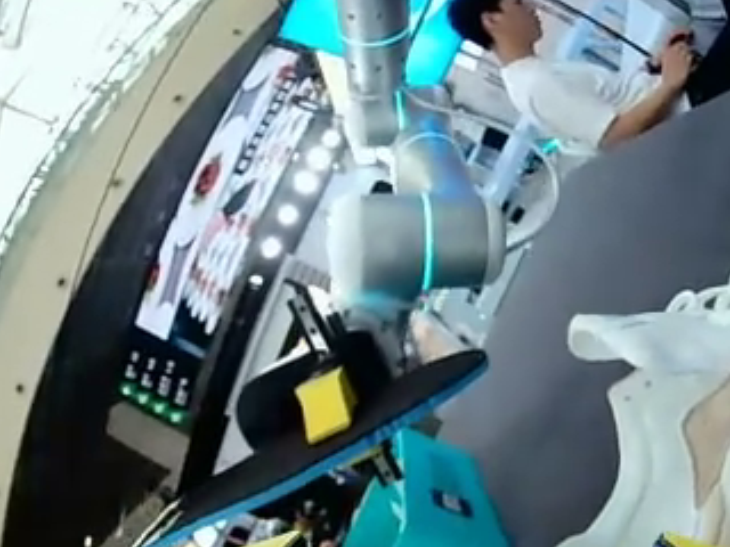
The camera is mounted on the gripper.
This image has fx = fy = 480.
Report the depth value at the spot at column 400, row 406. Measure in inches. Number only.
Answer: 7.9
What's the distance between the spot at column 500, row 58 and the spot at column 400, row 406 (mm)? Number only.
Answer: 1354
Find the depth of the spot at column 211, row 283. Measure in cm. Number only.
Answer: 627.5
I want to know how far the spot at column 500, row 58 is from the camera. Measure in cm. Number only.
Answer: 129.9
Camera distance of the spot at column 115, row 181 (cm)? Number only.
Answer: 510.0
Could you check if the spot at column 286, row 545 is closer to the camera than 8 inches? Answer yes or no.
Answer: yes
